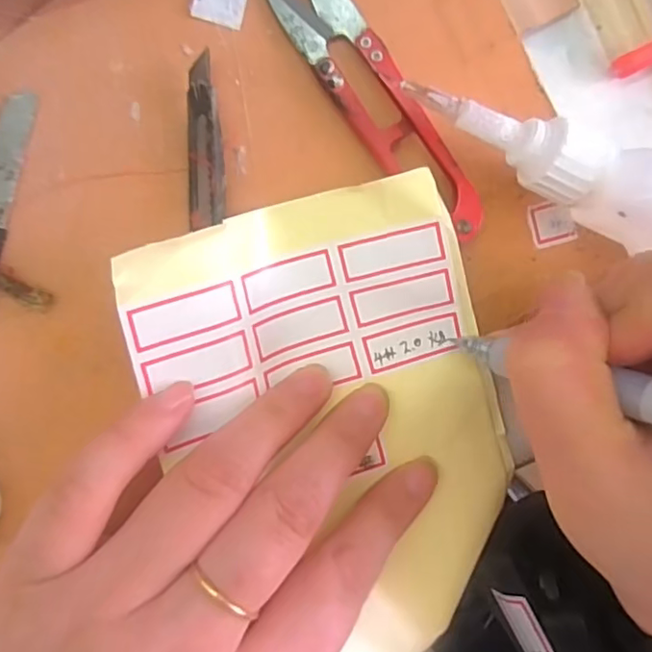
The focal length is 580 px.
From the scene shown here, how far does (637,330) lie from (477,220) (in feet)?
0.18

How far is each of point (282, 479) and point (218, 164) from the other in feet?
0.29

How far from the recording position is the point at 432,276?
0.18 m

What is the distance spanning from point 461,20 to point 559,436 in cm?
12.6

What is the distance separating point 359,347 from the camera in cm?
18.4

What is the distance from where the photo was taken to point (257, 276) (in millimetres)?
170

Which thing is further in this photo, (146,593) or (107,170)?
(107,170)

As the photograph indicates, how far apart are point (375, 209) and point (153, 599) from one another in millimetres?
118

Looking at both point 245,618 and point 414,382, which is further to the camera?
point 414,382

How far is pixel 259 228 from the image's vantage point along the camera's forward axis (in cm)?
16.5

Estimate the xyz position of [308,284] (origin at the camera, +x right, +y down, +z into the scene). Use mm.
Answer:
(-6, -13, 178)

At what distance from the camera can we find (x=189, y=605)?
13.9 cm

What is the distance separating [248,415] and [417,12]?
13.1cm

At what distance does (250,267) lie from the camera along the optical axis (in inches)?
6.57

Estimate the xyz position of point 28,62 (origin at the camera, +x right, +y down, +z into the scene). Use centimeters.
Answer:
(-8.7, -7.7, 16.0)

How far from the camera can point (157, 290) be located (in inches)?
5.91

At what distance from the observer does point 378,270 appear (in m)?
0.18

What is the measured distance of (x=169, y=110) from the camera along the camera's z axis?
0.17 meters

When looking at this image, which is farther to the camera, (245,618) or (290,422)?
(290,422)

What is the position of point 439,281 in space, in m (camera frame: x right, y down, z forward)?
(0.035, -0.014, 0.182)
